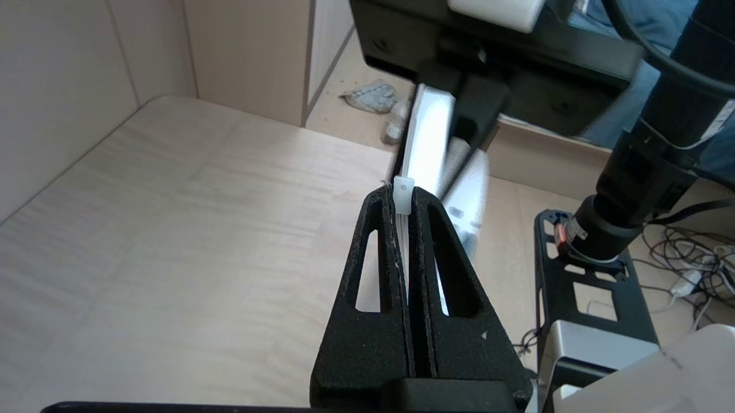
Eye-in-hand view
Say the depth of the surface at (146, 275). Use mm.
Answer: 277 millimetres
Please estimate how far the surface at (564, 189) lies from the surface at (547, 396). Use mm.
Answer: 1276 millimetres
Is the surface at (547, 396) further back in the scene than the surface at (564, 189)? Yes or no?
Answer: No
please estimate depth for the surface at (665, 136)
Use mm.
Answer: 415 millimetres
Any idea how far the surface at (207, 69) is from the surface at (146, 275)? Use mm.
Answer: 227 millimetres
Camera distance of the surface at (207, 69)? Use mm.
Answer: 390 millimetres
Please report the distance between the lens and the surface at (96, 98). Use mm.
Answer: 334 millimetres
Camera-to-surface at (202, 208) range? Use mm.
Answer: 324 millimetres
